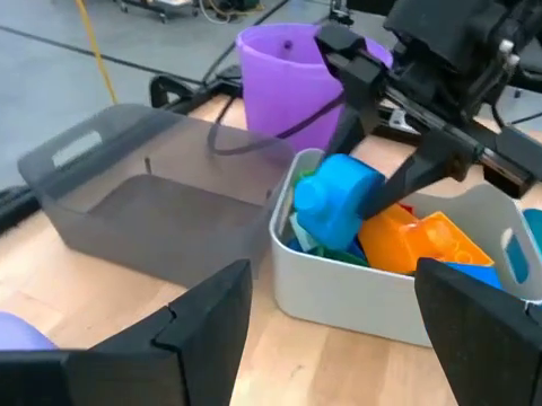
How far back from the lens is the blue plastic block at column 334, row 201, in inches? 10.0
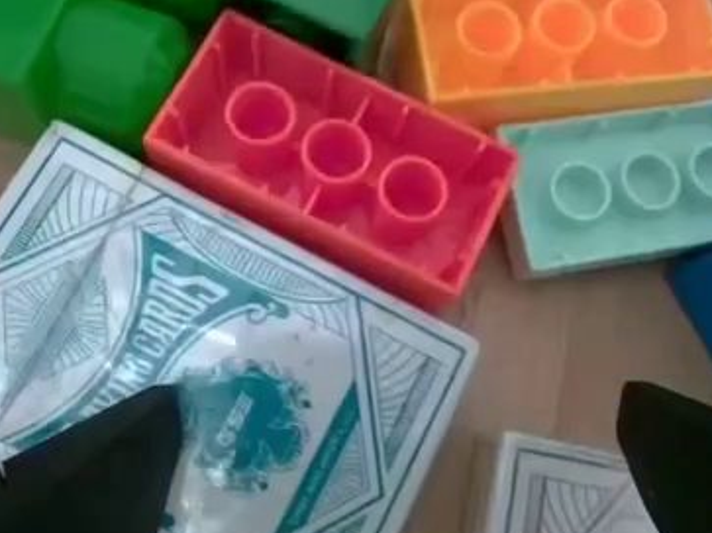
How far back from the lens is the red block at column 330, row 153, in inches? 4.4
